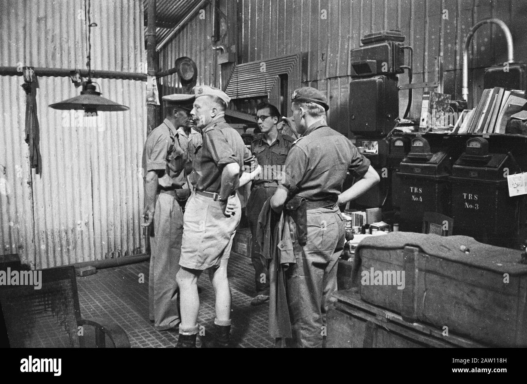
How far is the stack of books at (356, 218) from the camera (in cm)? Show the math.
Edge pixels: (344, 216), (366, 216)
True size ≈ 22.9 cm
Size in pixels = 366 - 344 = 22 px
Focal length ≈ 450 px
Depth = focal length * true size / size in pixels = 450 * 22.9 / 22 = 468.4 cm
